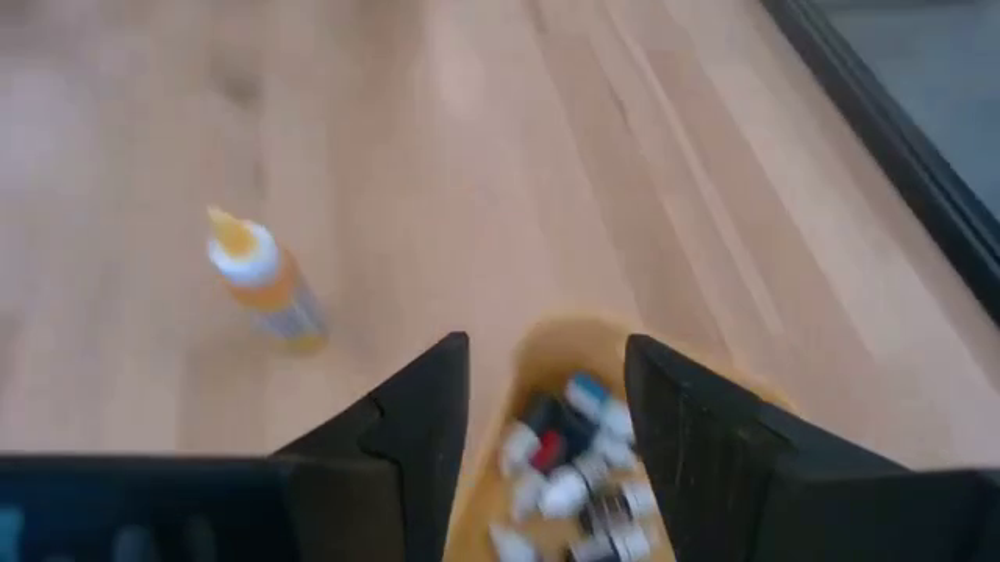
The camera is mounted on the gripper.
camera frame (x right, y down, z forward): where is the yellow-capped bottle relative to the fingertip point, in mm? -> [-123, -26, 123]
